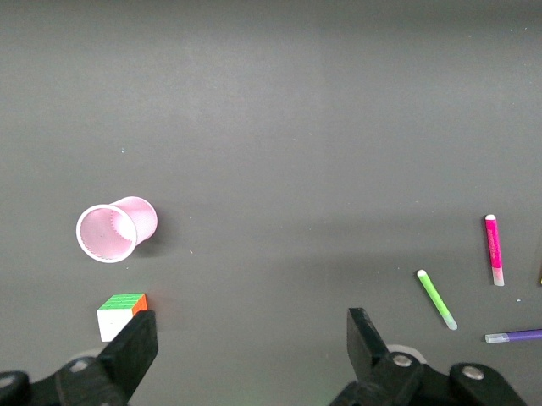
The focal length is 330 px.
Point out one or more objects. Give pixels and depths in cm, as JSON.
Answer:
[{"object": "pink cup", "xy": [116, 230], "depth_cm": 57.0}, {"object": "multicoloured cube", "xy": [121, 315], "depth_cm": 55.5}, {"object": "pink marker", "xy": [494, 250], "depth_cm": 57.0}]

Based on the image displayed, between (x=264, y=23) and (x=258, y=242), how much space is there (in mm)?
359

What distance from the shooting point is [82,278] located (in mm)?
604

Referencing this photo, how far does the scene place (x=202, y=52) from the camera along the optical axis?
20.59 inches

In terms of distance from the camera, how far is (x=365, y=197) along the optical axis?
0.56 m

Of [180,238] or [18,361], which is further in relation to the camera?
[18,361]

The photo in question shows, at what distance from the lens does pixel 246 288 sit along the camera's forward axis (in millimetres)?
601

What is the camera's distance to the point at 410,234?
22.65 inches

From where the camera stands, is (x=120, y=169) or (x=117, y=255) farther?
(x=120, y=169)

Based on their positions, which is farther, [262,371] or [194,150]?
[262,371]

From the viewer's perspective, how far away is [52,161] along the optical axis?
563 millimetres

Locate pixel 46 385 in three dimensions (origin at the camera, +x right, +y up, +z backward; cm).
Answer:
(-7.2, -5.7, -10.4)

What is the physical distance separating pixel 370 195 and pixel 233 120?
26.5 cm

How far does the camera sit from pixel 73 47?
0.53m

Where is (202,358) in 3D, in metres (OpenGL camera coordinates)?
(-0.137, -0.294, -0.632)

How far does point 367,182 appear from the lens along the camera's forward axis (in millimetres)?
559

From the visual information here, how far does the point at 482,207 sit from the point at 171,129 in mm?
548

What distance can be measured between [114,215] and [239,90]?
11.83 inches
